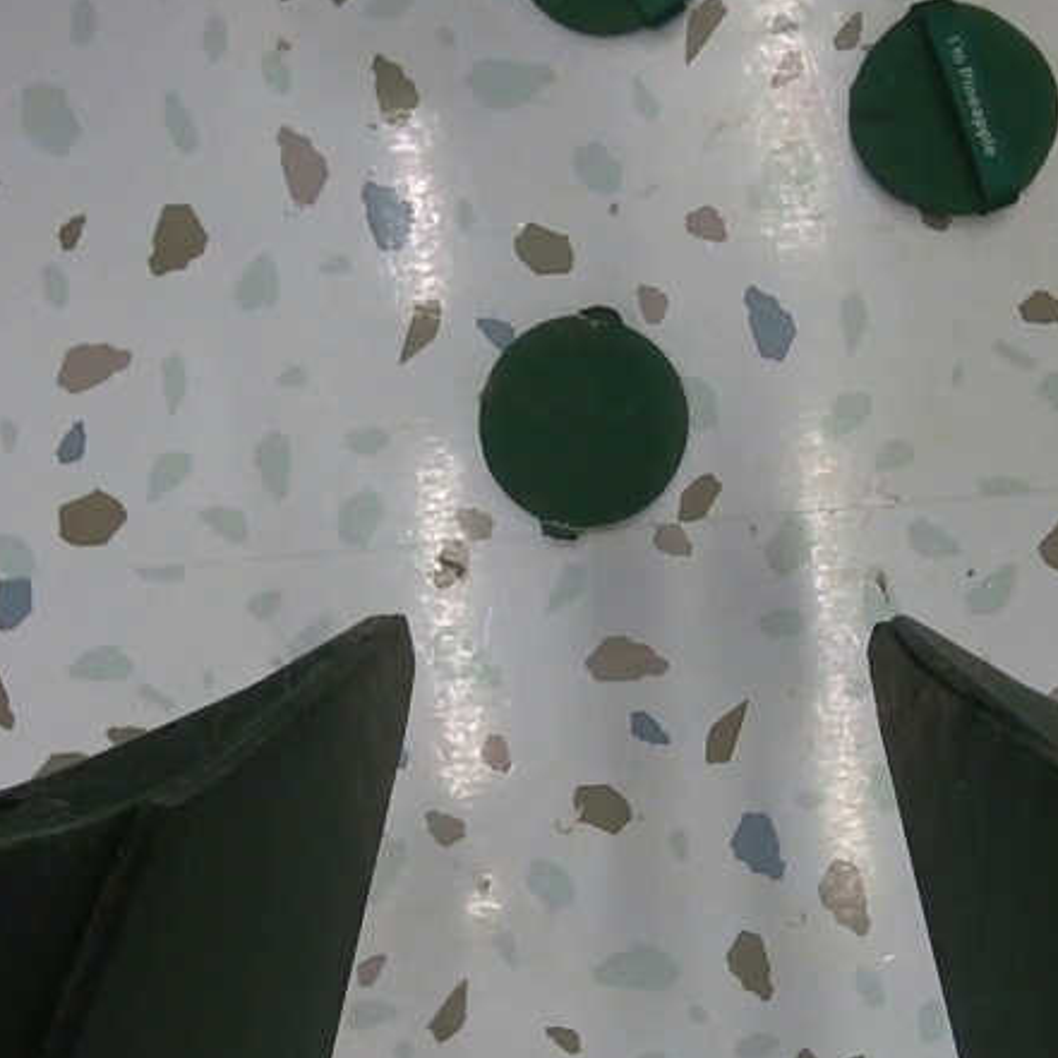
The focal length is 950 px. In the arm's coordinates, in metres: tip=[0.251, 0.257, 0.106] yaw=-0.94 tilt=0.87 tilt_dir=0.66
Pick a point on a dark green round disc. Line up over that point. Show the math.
Dark green round disc: at (586, 416)
Where the gripper would land: (650, 593)
Gap right in the image ≈ -0.016 m
Gap up in the image ≈ 0.045 m
Image right, in the arm's axes = (cos(yaw), sin(yaw)) = (cos(-0.94), sin(-0.94)) = (0.590, -0.808)
Image up, in the arm's axes = (-sin(yaw), cos(yaw)) = (0.808, 0.590)
Move = gap right × image right + gap up × image up = -0.016 × (0.590, -0.808) + 0.045 × (0.808, 0.590) = (0.027, 0.039) m
New position = tip + move = (0.251, 0.257) + (0.027, 0.039) = (0.278, 0.296) m
Length of the move = √(0.027² + 0.039²) = 0.047 m
Lined up already (within 0.02 m)? 0.047 ≥ 0.02, so no
